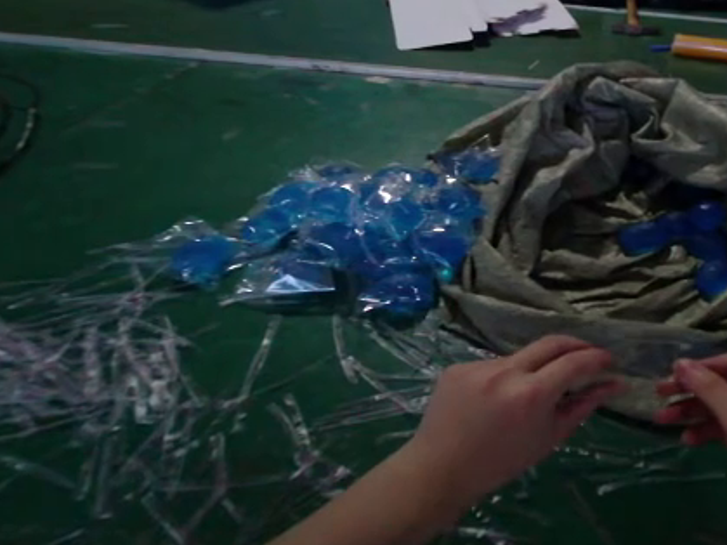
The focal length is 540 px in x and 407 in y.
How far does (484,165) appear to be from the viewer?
65.4 centimetres

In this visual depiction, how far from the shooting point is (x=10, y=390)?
1.986ft

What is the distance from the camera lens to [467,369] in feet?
1.065

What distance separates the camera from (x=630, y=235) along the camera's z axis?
575mm

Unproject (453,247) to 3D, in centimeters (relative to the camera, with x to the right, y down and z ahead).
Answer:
(8.8, -3.3, 58.1)

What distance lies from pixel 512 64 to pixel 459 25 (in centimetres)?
23.1

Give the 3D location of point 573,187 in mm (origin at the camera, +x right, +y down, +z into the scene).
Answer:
(238, -132, 610)

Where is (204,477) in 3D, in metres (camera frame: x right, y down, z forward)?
(-0.101, 0.192, 0.500)

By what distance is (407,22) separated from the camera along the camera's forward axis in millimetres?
1194

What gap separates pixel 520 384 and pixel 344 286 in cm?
32.3

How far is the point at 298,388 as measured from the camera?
539 millimetres

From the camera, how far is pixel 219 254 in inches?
26.71

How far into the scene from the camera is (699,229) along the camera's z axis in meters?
0.541

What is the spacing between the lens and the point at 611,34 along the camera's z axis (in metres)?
1.153
